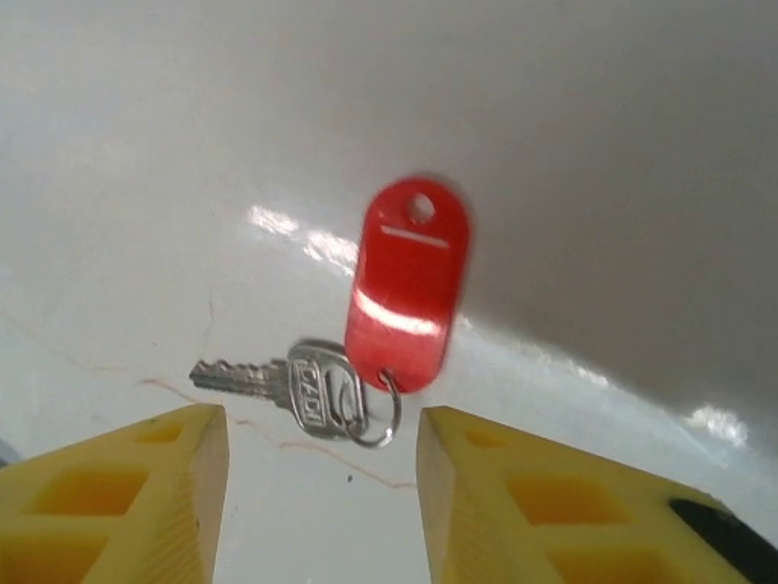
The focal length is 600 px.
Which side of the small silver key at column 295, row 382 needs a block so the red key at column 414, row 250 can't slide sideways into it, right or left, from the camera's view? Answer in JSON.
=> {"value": "right"}
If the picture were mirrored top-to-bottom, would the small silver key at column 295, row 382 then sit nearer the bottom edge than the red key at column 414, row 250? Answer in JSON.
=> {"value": "no"}
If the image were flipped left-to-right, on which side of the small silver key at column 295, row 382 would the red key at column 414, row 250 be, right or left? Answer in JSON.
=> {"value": "left"}
